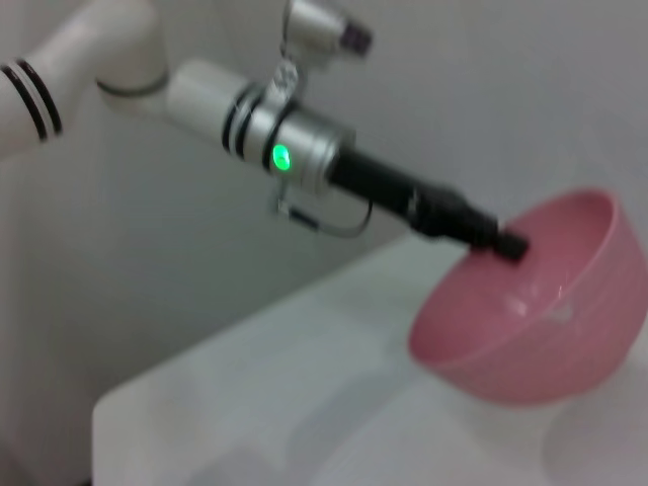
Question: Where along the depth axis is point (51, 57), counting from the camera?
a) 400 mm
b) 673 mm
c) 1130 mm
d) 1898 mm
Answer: a) 400 mm

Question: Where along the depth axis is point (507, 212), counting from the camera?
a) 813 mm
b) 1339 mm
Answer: a) 813 mm

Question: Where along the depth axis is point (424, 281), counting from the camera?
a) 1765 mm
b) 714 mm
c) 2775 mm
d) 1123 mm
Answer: b) 714 mm

